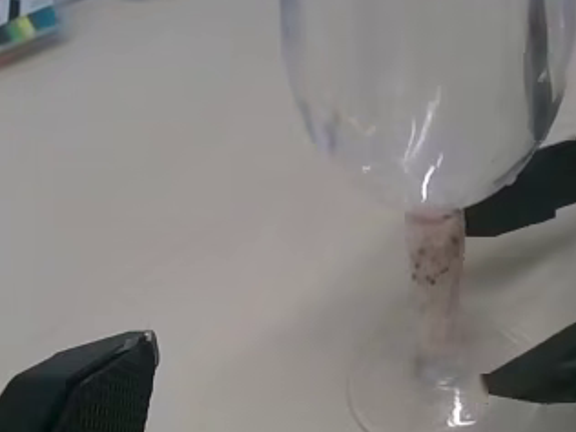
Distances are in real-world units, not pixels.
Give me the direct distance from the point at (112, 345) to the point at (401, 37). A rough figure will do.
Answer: It comes to 9 cm.
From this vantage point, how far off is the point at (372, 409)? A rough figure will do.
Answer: I'd say 24 cm.
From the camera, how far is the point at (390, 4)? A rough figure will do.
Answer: The depth is 14 cm.
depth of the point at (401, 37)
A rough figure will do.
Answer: I'd say 15 cm.
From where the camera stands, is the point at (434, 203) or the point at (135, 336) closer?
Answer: the point at (135, 336)
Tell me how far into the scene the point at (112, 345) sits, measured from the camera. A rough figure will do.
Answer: Roughly 9 cm.
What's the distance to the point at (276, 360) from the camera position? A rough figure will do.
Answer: 27 cm, roughly.
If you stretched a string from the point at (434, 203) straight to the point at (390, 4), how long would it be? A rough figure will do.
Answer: Roughly 5 cm in a straight line.
